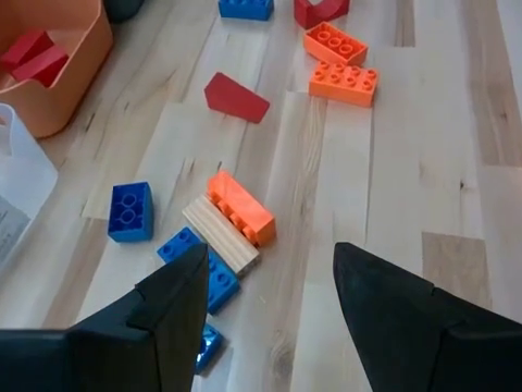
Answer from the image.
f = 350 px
pre-approach end effector alignment for the red block at <231, 98> (cm; use signs: + is right and up) = [-1.8, 2.9]
the blue block at <129, 229> lateral side vs the fingertips = left
sideways offset of the orange studded block at <231, 197> from fingertips (cm; count right as positive) = -1.6
fingertip advance needed to reach the orange studded block at <231, 197> (cm) = 17.4
